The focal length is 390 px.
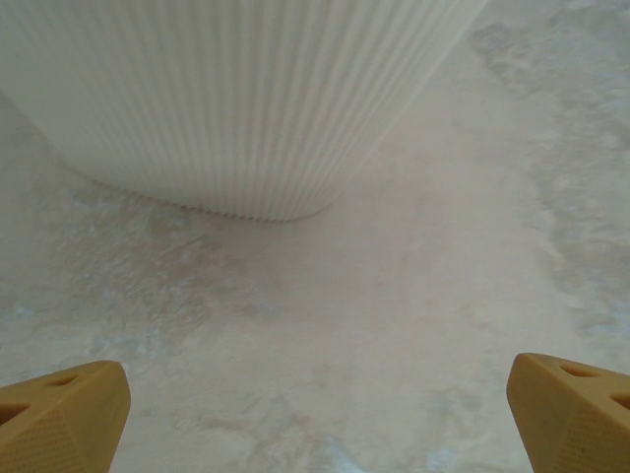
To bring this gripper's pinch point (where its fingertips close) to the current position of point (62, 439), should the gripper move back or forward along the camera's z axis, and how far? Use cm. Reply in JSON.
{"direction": "back", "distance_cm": 2.2}

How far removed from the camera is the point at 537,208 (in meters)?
0.299

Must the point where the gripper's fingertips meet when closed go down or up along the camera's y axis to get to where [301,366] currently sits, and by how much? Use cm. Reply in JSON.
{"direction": "down", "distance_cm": 4.3}

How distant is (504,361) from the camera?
0.249m

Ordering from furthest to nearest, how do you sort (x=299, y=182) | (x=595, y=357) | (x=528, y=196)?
(x=528, y=196) > (x=595, y=357) > (x=299, y=182)

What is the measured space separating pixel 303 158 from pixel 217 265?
0.101 meters

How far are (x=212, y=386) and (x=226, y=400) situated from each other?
11 mm

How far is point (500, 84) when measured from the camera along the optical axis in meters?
0.341

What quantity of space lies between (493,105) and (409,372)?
238 millimetres

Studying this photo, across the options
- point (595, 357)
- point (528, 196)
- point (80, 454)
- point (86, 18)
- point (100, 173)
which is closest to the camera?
point (80, 454)

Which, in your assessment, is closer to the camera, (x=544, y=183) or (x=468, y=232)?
(x=468, y=232)

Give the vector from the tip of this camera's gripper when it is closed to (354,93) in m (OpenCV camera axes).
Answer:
(0.014, -0.081, 0.034)

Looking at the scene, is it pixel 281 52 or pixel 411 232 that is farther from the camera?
pixel 411 232

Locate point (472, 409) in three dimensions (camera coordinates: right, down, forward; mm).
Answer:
(99, 108, 234)

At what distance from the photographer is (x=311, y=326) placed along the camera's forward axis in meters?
0.234

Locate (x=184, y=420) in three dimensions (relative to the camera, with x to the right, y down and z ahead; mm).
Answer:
(-68, 99, 203)

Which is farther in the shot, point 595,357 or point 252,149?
point 595,357

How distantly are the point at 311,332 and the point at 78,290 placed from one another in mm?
136

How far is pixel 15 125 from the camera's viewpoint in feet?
0.798

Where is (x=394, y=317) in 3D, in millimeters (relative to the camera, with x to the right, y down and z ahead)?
(53, 54, 245)

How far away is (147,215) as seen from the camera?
23.9 centimetres

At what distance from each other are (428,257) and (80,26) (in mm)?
228

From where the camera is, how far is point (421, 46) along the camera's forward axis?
0.116 meters

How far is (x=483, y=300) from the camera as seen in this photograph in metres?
0.262

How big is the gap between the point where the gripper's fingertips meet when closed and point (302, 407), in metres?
0.138

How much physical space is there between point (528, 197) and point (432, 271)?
111 millimetres

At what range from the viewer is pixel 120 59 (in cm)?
11.8
